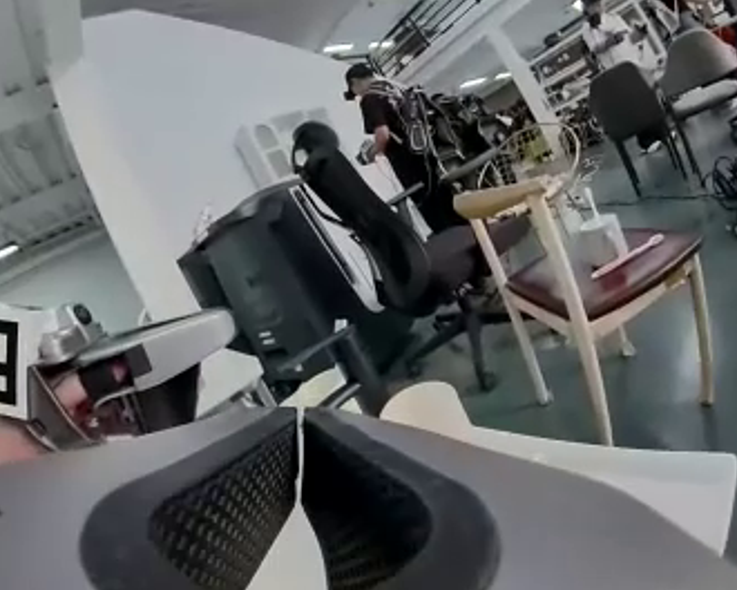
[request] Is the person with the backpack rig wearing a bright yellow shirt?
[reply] No, the shirt is black.
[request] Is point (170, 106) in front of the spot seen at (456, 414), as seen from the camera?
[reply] No
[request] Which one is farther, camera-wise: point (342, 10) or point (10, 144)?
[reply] Point (342, 10)
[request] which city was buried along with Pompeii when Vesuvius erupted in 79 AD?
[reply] Herculaneum
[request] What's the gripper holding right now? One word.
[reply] Nothing
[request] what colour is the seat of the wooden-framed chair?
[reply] dark reddish brown
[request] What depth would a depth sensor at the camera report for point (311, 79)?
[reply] 3.20 metres
